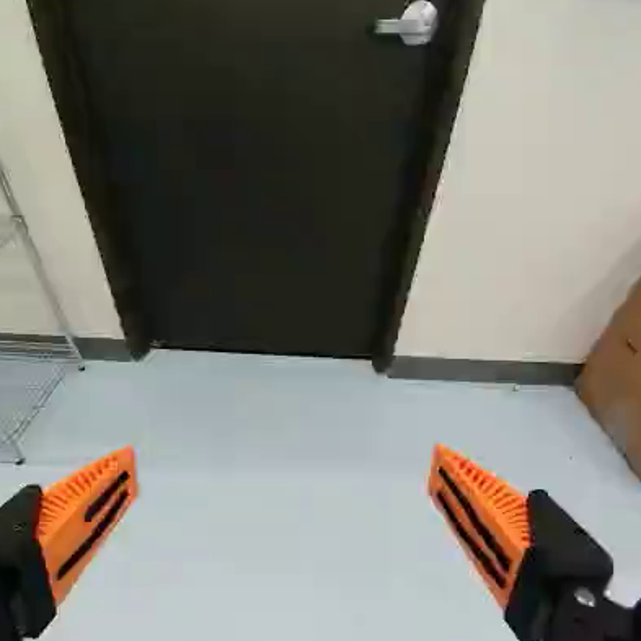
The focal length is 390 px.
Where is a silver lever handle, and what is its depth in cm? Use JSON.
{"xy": [408, 23], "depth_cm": 84.1}
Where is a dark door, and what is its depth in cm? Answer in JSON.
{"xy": [247, 157], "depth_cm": 106.8}
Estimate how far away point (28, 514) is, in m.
0.116
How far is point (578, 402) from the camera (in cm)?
127.5
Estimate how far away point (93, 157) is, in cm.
104.9
